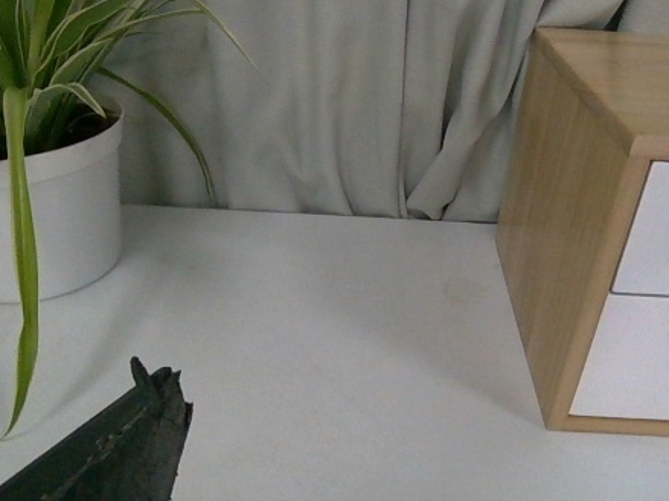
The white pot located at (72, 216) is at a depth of 49.0 centimetres.
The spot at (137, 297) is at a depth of 52.9 centimetres.
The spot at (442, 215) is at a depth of 66.2 centimetres.
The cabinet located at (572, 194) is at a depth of 37.9 centimetres.
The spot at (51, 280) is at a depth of 51.2 centimetres.
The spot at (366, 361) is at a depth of 46.4 centimetres.
